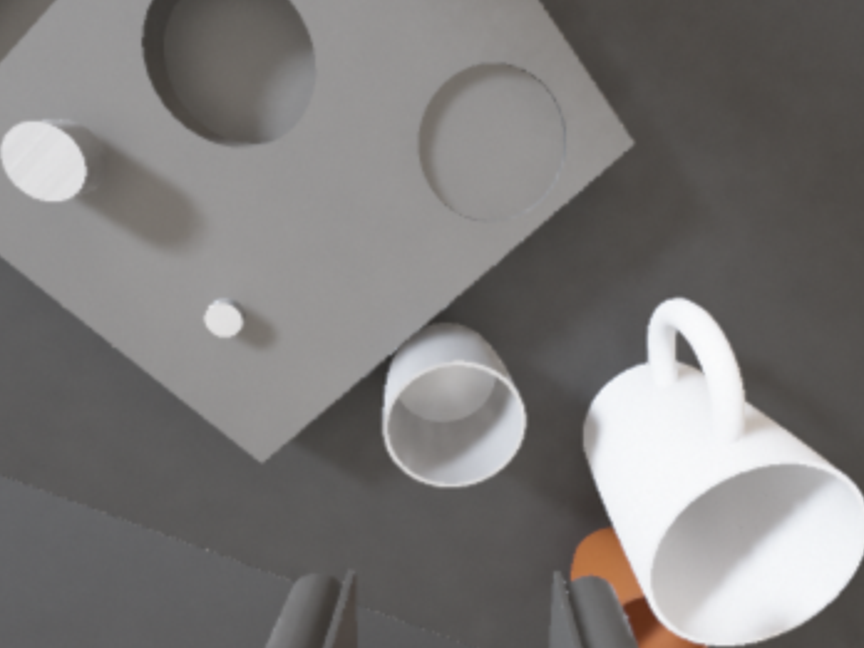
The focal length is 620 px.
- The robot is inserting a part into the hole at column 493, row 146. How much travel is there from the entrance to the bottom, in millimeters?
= 3
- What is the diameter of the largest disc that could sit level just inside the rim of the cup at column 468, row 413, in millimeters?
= 47
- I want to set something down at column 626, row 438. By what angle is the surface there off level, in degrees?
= 86
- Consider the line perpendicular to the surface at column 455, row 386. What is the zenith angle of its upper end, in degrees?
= 0
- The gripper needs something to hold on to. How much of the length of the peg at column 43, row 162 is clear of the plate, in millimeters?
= 16
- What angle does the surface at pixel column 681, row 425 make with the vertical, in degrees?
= 3
